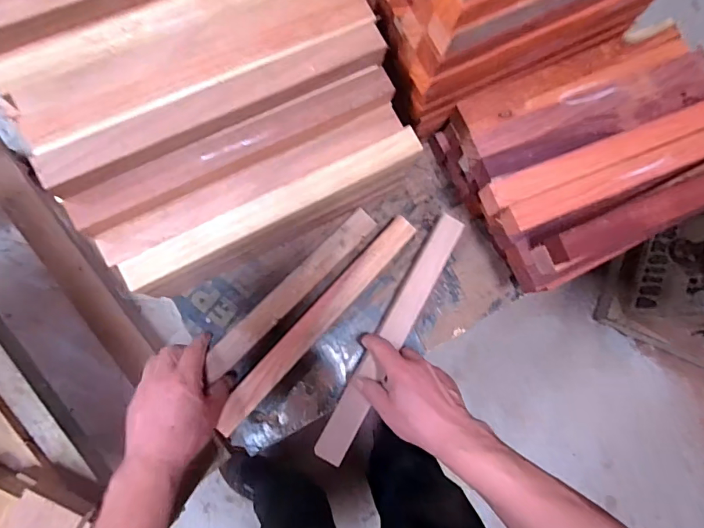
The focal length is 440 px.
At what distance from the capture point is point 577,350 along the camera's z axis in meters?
1.314

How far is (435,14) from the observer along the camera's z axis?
0.378 meters

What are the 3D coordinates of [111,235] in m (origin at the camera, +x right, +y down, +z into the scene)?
(-0.227, -0.027, 0.416)

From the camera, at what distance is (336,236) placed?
537 mm

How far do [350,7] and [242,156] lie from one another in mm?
178

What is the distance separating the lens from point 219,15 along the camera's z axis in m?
0.409

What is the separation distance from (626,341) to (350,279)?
1164 millimetres

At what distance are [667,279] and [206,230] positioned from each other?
1301 millimetres

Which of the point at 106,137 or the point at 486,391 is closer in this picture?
the point at 106,137

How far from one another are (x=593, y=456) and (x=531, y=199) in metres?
1.135

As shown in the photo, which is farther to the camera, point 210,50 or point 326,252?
point 326,252

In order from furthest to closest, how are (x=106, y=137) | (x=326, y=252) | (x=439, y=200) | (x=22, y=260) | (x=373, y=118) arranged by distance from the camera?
(x=22, y=260)
(x=439, y=200)
(x=326, y=252)
(x=373, y=118)
(x=106, y=137)

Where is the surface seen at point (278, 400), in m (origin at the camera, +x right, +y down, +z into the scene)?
(-0.088, 0.164, 0.528)

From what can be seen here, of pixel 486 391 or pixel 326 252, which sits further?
pixel 486 391

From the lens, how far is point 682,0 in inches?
60.94

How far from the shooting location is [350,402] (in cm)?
51.9

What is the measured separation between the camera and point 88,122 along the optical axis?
376 mm

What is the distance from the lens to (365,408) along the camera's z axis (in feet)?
1.666

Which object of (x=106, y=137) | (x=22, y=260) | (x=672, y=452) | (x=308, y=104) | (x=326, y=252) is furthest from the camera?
(x=672, y=452)

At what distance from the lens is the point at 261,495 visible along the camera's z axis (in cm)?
105.7

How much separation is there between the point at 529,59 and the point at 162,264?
45.3cm

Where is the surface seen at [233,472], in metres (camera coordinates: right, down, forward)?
(-0.309, 0.544, 1.150)

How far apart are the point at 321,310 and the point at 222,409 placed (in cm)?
15.4
